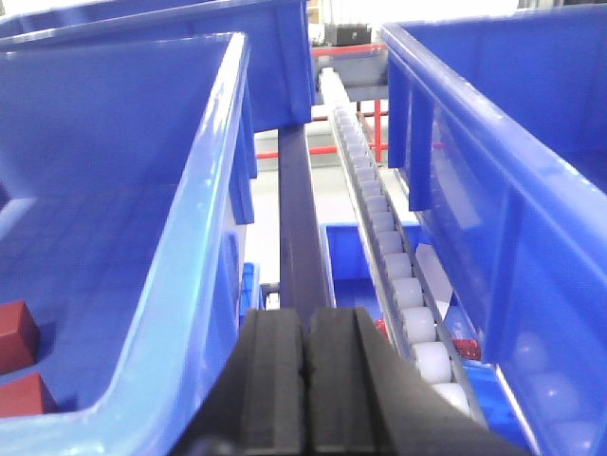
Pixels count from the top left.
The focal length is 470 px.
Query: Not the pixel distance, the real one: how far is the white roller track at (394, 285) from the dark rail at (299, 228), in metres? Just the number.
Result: 0.103
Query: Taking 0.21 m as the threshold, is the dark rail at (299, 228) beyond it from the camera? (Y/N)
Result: Y
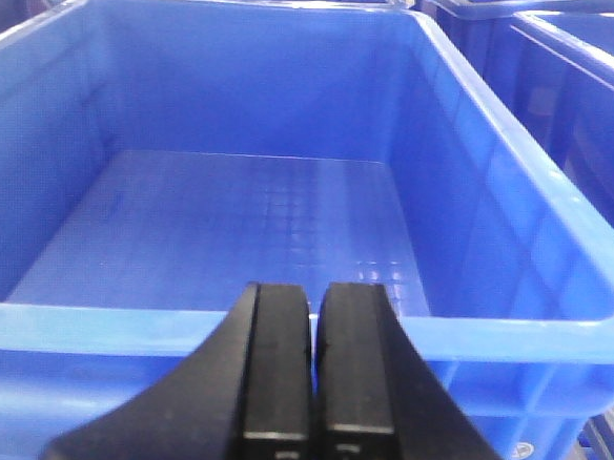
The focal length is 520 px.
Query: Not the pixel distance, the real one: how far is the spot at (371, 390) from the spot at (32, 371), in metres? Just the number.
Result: 0.114
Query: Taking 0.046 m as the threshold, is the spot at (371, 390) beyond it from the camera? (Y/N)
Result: Y
